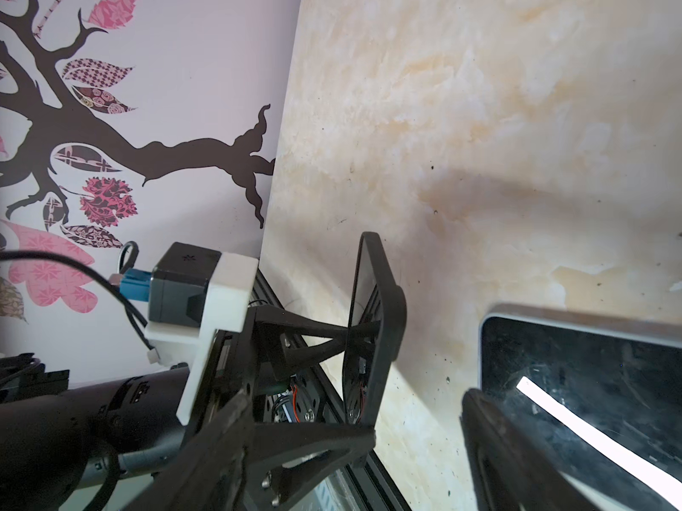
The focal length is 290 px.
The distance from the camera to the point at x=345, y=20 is 0.371 m.
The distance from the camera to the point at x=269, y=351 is 0.236 m.
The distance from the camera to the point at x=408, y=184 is 0.262 m.
